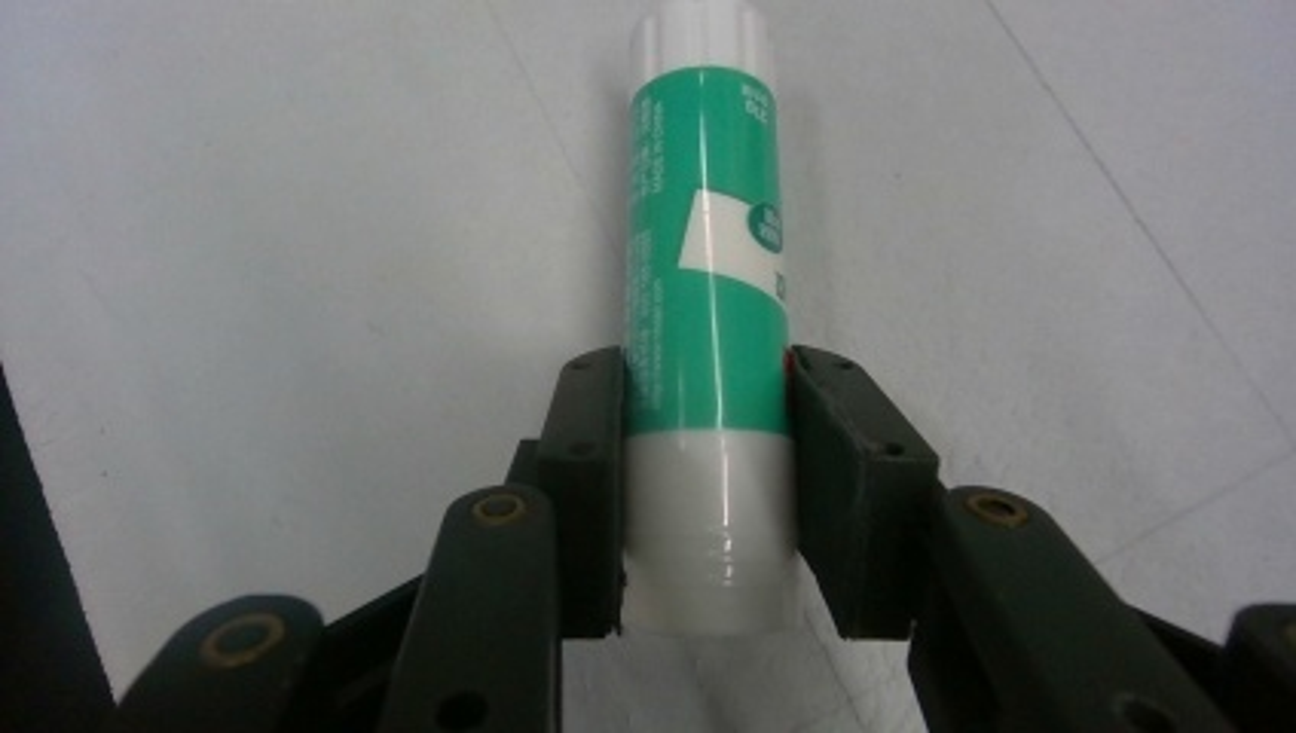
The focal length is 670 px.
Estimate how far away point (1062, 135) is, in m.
0.129
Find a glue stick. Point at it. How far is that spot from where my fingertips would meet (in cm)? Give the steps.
Where the fingertips would meet: pixel (699, 404), depth ≈ 11.2 cm
Glue stick: pixel (707, 444), depth ≈ 7.6 cm
Forward = object depth − fingertip depth = 7.6 − 11.2 = -3.6 cm
Right of the fingertips ≈ -0.2 cm
Down from the fingertips ≈ 0.3 cm
Total distance = √(forward² + right² + down²) = √((-3.6)² + (-0.2)² + 0.3²) = 3.6 cm
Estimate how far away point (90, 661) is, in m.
0.108
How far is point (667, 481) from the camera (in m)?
0.077
